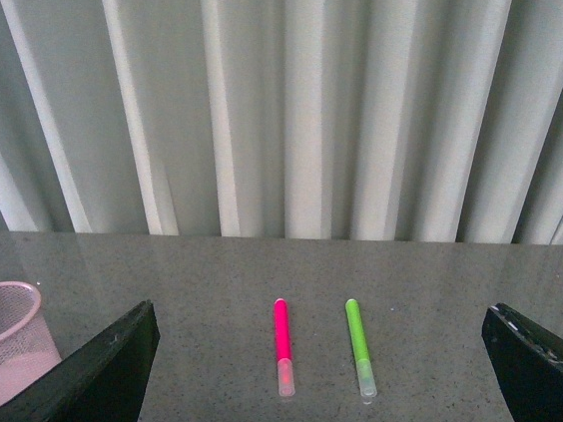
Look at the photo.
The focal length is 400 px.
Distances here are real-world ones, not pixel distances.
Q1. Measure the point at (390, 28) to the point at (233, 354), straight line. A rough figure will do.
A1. I'd say 44cm.

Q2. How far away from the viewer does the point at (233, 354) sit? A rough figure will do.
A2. Somewhere near 43cm.

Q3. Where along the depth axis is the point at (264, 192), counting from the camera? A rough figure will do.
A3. That's 66cm.

